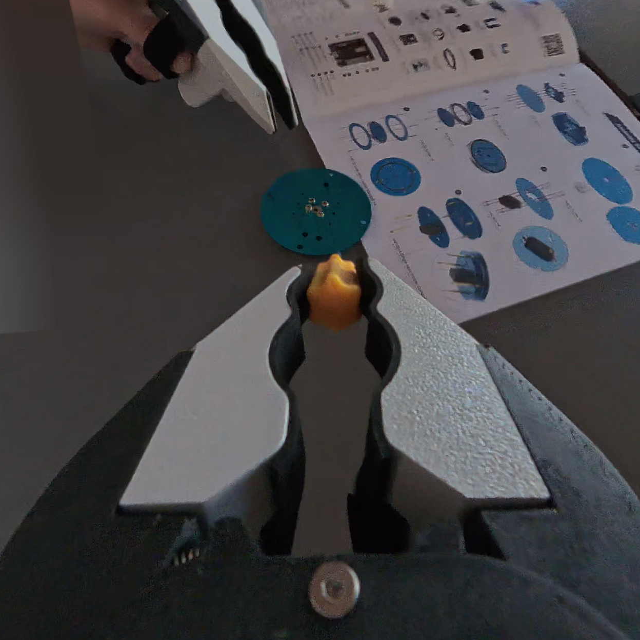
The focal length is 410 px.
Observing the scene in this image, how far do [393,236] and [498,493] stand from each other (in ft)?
0.809

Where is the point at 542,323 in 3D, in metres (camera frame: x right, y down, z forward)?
(0.149, 0.001, 0.265)

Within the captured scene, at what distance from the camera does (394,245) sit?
0.953 feet

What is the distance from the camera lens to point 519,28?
37.1cm

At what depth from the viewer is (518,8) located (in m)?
0.381

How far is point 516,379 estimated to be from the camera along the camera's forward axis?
0.277 feet

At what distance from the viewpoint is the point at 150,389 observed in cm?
8.7

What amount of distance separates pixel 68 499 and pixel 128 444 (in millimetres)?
11

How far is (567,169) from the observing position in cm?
32.2

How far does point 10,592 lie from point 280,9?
0.487 m

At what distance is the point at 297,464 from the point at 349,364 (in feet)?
0.213

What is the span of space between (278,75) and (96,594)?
31.3 cm

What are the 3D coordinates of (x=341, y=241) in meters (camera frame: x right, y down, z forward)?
(0.017, -0.057, 0.287)

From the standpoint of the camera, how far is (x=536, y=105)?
0.350 meters

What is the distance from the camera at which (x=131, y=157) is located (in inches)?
12.67

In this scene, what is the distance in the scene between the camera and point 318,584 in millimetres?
53

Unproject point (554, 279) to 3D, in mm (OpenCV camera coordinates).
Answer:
(166, -30, 279)
